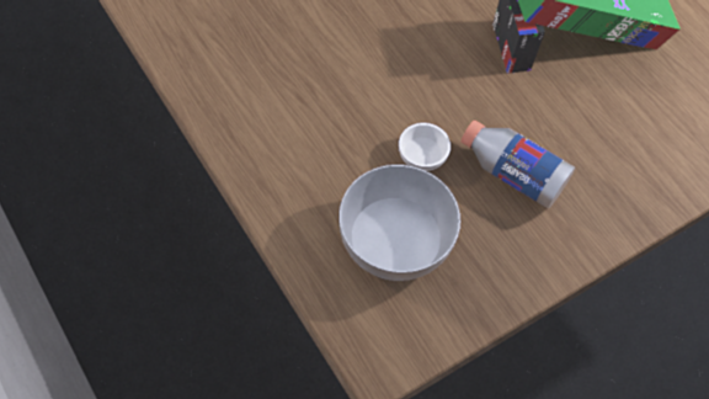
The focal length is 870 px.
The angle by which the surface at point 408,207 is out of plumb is 89°.
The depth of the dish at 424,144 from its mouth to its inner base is 19 millimetres.
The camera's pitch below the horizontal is 61°.
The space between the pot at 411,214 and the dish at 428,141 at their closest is 23 millimetres.
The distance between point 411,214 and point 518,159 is 133 millimetres.
